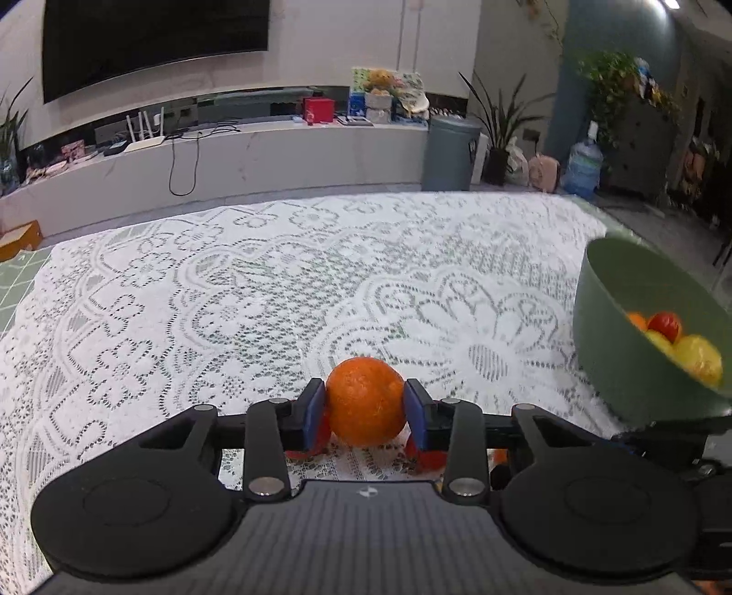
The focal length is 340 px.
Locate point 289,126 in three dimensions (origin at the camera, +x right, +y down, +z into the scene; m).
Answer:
(-0.369, -0.848, 1.430)

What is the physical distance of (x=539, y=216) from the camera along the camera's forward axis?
0.494 metres

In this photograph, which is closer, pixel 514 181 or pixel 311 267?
pixel 311 267

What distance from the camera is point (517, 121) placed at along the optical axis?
168.6 cm

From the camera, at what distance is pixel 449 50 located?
1541 millimetres

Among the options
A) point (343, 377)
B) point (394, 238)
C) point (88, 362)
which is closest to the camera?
point (343, 377)

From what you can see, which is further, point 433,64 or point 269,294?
point 433,64

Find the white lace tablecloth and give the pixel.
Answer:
(256, 293)

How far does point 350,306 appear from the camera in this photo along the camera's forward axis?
0.282m

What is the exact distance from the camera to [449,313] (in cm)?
28.3

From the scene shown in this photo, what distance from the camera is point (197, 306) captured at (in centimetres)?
26.7

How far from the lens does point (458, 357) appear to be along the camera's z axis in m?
0.245

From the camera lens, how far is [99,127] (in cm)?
118.5

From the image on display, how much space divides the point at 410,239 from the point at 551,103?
95.55 inches

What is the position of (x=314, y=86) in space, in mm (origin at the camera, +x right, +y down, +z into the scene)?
(-277, -1157, 1524)

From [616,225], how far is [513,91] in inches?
69.34

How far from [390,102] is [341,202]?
4.842 ft

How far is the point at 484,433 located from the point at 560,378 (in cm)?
19.1
